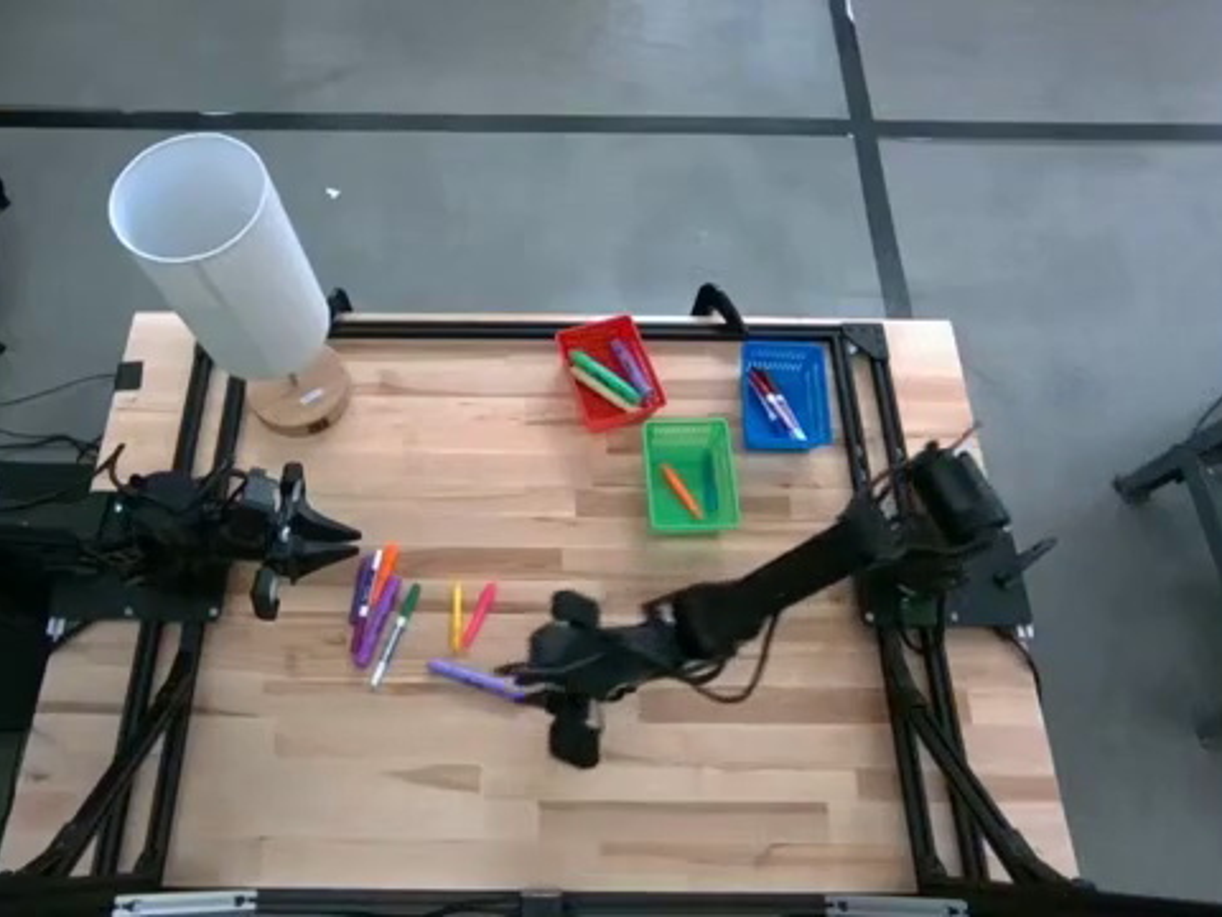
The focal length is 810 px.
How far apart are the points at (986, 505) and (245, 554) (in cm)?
70.7
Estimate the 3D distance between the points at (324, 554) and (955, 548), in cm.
60.7
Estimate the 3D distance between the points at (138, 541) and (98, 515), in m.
0.067
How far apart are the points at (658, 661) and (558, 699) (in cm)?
13.9
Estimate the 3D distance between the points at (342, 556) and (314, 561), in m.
0.031
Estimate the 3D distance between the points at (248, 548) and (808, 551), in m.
0.562
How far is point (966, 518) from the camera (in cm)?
66.4
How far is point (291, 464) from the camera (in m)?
0.920
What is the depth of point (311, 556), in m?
0.878
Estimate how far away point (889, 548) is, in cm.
66.1
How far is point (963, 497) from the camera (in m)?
0.667
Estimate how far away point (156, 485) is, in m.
0.793
